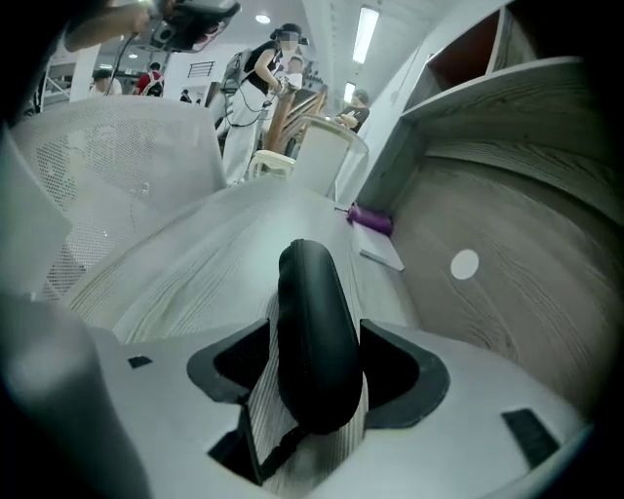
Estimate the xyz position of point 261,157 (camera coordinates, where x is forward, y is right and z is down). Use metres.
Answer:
(1.121, -0.436, -0.789)

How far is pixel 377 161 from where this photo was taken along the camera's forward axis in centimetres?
37.1

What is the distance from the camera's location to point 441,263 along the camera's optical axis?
0.701ft

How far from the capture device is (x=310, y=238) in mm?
280

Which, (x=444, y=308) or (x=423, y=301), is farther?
(x=423, y=301)

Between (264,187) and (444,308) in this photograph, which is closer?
(444,308)

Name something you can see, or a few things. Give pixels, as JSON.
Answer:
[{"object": "case", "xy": [310, 322]}]

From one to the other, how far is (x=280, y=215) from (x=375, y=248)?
0.230m

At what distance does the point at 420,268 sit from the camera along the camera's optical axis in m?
0.259

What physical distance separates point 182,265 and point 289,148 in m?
3.792

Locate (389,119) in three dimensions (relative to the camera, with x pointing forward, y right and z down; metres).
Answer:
(0.839, 0.592, -0.994)

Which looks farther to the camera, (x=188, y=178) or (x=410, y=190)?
(x=410, y=190)

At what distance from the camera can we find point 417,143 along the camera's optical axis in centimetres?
31.7

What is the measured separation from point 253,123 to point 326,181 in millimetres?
926

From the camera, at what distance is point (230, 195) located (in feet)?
0.997

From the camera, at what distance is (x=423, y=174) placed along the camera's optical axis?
33.3 cm

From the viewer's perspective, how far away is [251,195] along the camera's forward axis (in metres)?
0.337

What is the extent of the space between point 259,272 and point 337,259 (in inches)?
5.46
